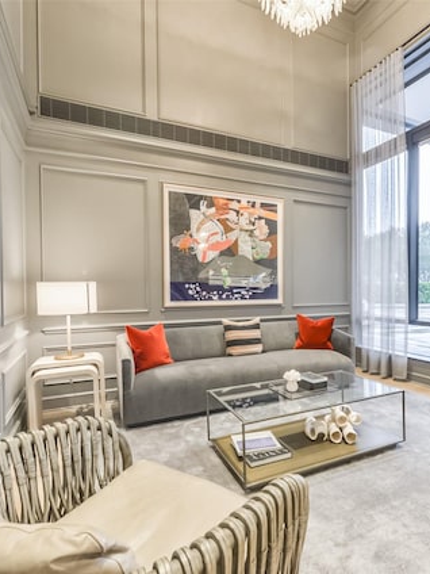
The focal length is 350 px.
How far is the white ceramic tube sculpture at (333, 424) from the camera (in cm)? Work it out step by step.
Edges: (304, 422), (360, 422)
True span ≈ 38.1 cm
Apparent span = 360 − 304 = 56 px
Distance from the camera = focal length × true span ÷ apparent span = 350 × 38.1 ÷ 56 = 238.1 cm
